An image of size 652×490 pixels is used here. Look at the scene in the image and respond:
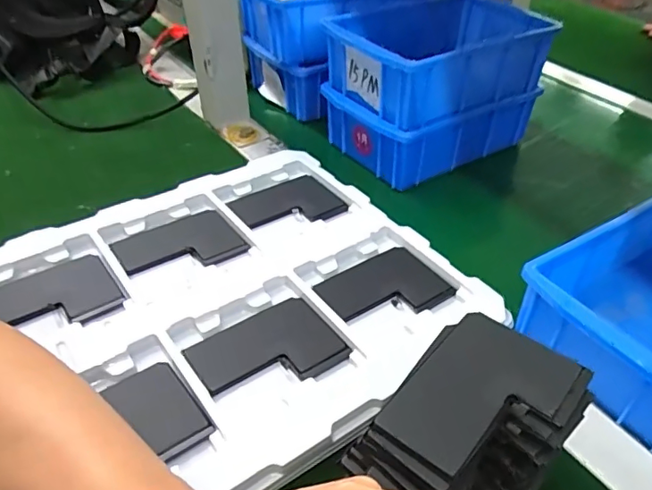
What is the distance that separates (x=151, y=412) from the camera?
11.78 inches

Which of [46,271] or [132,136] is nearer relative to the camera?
[46,271]

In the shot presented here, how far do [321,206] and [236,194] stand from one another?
7.8 centimetres

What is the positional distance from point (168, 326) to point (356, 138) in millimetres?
284

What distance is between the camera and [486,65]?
1.579ft

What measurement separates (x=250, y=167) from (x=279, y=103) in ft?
0.568

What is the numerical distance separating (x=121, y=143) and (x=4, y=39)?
0.813ft

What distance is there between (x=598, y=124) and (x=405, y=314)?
1.420 ft

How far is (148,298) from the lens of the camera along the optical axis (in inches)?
14.72

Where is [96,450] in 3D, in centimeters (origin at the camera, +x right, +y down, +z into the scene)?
(-9.4, 8.5, 21.3)

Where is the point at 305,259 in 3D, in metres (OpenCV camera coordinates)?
(-0.016, 0.013, 0.405)

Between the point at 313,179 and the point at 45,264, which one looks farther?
the point at 313,179

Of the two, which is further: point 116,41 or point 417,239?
point 116,41

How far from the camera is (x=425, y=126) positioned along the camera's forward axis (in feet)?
1.562

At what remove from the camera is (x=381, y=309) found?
1.230 feet

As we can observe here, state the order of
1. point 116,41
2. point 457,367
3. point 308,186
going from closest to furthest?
point 457,367
point 308,186
point 116,41

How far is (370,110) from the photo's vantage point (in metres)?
0.504

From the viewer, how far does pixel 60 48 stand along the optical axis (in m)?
0.734

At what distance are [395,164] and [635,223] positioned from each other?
0.210 m

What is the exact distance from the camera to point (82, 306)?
0.371 metres

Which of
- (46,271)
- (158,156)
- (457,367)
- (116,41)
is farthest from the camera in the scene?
(116,41)

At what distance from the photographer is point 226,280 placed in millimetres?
392

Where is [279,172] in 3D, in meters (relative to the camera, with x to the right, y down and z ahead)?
(-0.044, -0.068, 0.508)
